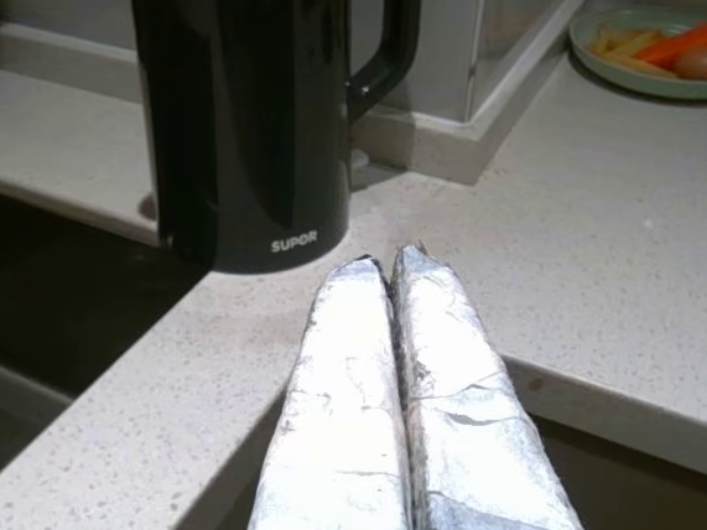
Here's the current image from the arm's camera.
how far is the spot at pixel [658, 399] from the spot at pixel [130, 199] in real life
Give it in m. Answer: That's roughly 0.392 m.
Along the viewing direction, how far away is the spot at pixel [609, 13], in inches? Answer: Maybe 34.5 in.
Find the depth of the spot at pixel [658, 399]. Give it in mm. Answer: I'd say 461 mm.
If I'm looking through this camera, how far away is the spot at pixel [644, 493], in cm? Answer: Estimated at 49.8 cm.
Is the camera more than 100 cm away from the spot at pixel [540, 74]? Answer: no
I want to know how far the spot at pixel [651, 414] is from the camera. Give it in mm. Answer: The depth is 459 mm.
